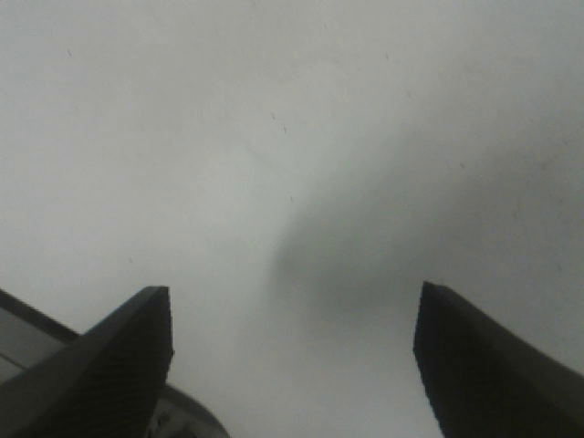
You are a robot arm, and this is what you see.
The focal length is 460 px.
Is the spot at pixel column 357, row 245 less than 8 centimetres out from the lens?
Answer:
no
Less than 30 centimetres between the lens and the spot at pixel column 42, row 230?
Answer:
yes
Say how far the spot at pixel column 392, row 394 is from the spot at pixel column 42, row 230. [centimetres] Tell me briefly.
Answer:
It's about 17.0 centimetres.
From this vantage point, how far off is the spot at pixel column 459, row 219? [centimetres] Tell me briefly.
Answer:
Roughly 18.2 centimetres from the viewpoint.
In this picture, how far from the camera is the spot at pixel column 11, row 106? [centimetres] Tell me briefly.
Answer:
Somewhere near 20.3 centimetres.
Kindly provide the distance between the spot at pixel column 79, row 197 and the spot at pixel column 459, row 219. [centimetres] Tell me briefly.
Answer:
Around 16.2 centimetres.
